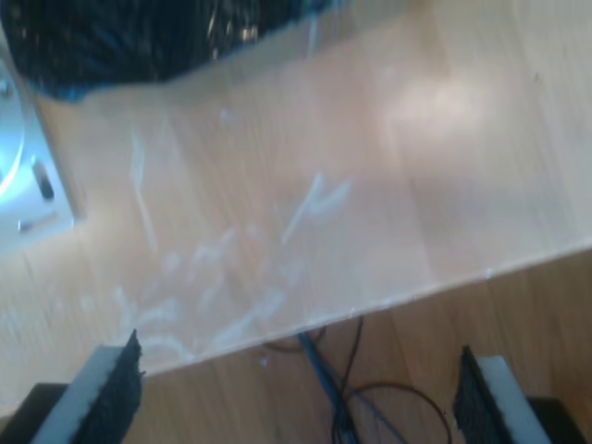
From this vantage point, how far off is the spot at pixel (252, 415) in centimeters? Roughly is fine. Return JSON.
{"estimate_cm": 102}

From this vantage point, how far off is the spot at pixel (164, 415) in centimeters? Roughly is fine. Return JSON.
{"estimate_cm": 104}

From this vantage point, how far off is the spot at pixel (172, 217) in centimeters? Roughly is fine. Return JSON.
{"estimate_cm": 38}

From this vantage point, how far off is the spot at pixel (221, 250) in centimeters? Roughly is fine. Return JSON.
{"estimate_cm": 38}

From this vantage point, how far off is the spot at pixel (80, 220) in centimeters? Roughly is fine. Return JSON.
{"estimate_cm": 39}

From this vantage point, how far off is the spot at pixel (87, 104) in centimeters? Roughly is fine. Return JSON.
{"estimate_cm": 38}

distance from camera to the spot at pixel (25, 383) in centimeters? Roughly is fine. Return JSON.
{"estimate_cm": 41}

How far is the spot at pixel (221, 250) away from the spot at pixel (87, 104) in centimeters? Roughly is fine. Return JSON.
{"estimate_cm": 13}

